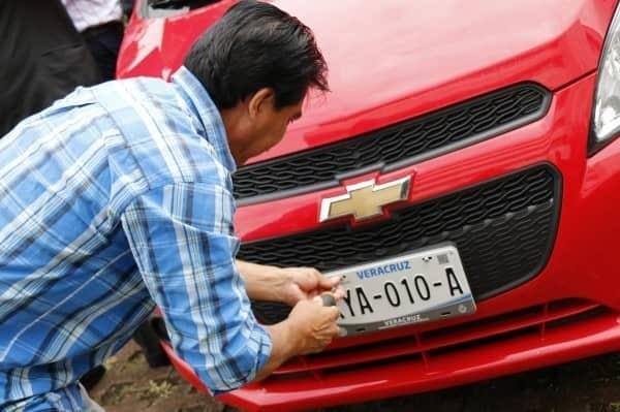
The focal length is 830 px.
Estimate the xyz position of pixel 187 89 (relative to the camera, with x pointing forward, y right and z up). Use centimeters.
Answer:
(156, -23, 22)

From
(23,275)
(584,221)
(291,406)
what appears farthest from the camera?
(291,406)

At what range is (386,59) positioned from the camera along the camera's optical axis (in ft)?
7.38

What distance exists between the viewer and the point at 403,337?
7.59 feet

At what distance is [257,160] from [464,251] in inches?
24.4

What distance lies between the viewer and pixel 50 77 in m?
3.26

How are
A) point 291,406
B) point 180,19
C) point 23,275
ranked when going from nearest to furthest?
point 23,275 < point 291,406 < point 180,19

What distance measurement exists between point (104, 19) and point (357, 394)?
8.20 feet

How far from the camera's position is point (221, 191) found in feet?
4.81

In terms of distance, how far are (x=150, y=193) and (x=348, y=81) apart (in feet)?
3.31

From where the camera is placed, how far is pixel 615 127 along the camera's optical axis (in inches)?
81.7

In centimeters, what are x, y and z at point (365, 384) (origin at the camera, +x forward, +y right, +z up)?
(234, 16, -50)

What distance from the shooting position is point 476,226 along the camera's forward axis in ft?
6.97

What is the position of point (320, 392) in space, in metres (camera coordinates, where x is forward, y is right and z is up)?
(2.38, 0.03, -0.54)

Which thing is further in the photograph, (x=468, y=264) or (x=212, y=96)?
(x=468, y=264)

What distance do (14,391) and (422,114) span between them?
1.17 meters

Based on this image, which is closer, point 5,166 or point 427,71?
point 5,166

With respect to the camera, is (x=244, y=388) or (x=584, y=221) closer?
(x=584, y=221)

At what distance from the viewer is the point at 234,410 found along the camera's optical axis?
9.86 ft

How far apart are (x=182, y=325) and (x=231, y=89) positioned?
1.45 feet

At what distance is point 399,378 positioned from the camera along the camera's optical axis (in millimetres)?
2309

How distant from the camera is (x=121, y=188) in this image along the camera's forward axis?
4.62ft

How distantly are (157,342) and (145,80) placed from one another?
5.96 ft
